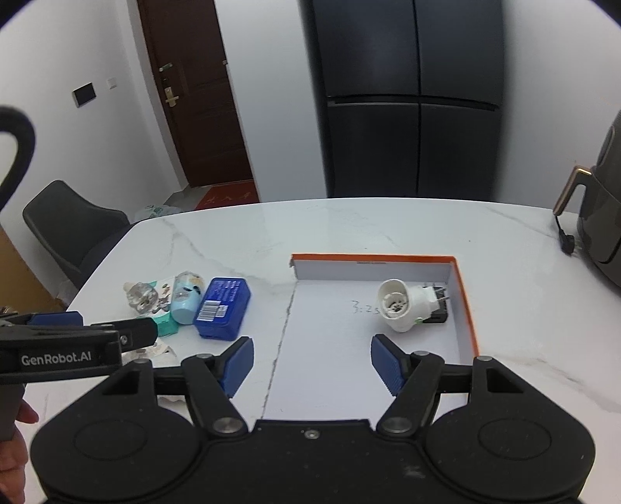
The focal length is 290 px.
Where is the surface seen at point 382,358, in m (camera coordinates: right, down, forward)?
(0.029, 0.036, 0.114)

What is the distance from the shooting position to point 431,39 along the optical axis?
2.681 ft

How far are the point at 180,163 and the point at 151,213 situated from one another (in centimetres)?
76.9

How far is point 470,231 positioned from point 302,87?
957 mm

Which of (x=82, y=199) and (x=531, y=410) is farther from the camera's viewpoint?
(x=82, y=199)

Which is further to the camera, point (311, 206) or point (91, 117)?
point (91, 117)

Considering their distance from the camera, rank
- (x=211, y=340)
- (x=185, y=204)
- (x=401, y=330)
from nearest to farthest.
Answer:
(x=401, y=330)
(x=211, y=340)
(x=185, y=204)

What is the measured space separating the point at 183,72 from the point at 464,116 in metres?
2.020

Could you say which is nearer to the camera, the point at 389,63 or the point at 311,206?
the point at 311,206

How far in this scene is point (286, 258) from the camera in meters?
0.481

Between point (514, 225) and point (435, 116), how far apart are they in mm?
832

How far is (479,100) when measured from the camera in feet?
3.132

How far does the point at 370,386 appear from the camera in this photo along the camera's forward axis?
0.299m

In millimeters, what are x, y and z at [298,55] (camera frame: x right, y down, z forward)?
(-55, -882, 935)

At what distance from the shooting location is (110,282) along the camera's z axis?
0.509 meters

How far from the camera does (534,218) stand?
1.566 ft

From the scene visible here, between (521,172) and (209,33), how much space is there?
2191mm

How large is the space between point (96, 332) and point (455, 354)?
348mm

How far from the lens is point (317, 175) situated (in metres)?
1.330

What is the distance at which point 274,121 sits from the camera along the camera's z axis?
1159 millimetres

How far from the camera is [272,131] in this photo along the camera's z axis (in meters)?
1.193

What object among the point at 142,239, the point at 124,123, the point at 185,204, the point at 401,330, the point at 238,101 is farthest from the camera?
the point at 185,204

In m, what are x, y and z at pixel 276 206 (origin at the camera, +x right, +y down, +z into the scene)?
(-0.076, -0.143, 0.611)
